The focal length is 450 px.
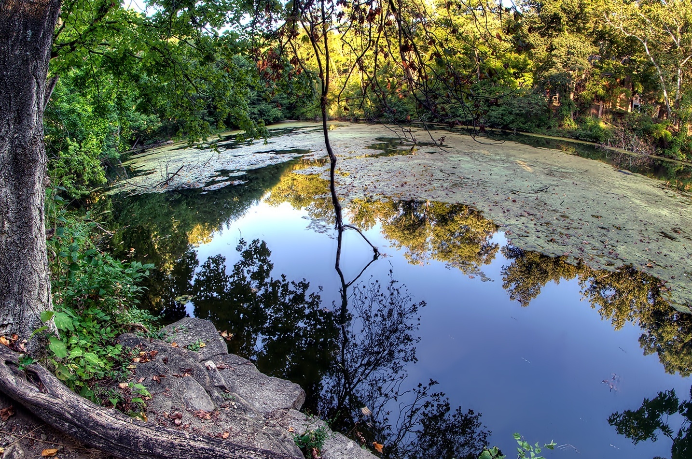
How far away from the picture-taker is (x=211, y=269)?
750cm

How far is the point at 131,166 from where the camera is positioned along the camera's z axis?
15.7 meters

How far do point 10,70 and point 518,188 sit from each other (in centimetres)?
1101

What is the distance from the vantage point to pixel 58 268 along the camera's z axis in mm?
3580

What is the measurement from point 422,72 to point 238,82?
183 inches

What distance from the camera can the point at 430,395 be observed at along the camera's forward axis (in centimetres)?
467

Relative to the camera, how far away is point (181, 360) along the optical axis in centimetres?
361

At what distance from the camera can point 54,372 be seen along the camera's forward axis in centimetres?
255

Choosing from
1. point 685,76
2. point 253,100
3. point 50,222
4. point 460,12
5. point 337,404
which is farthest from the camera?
point 253,100

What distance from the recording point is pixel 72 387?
2.56m

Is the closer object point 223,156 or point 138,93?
point 138,93

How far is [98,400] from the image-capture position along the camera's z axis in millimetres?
2634

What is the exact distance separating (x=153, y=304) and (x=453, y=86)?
5.12m

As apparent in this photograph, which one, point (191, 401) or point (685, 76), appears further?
point (685, 76)

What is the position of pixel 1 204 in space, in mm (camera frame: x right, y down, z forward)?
(-1918, -138, 2568)

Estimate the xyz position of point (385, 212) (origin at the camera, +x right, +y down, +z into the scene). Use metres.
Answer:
(0.90, -0.38, 10.00)

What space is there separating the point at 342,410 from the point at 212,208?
7531 millimetres

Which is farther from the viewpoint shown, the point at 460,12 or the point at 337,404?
the point at 337,404

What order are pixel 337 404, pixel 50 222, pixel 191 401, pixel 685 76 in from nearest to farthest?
1. pixel 191 401
2. pixel 50 222
3. pixel 337 404
4. pixel 685 76

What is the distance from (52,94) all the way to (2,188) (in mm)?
9962

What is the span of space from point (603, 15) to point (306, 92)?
79.0ft

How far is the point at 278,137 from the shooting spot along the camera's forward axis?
2199 cm

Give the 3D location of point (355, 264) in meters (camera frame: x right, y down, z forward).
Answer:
(0.18, 0.61, 7.63)
